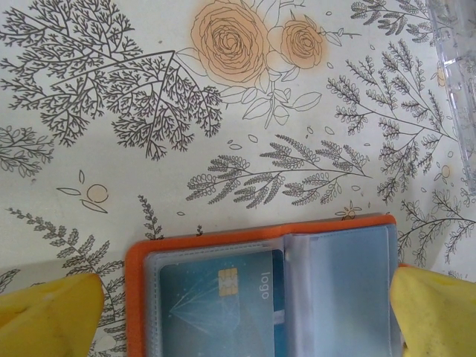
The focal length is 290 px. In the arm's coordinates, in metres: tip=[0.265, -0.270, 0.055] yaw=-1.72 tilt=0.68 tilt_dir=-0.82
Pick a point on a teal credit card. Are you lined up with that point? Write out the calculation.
Teal credit card: pixel (222, 304)
Going straight down, the gripper lands at: (216, 267)
Gap right in the picture ≈ 0.002 m
Gap up in the picture ≈ -0.016 m
Picture right, in the arm's axes = (cos(yaw), sin(yaw)) = (cos(-1.72), sin(-1.72)) = (-0.149, -0.989)
Picture up, in the arm's axes = (-sin(yaw), cos(yaw)) = (0.989, -0.149)
Move = gap right × picture right + gap up × picture up = 0.002 × (-0.149, -0.989) + (-0.016) × (0.989, -0.149) = (-0.016, 0.000) m
New position = tip + move = (0.265, -0.270) + (-0.016, 0.000) = (0.249, -0.270) m
Distance to move = √((-0.016)² + 0.000²) = 0.016 m
Lined up (within 0.02 m)? 0.016 < 0.02, so yes
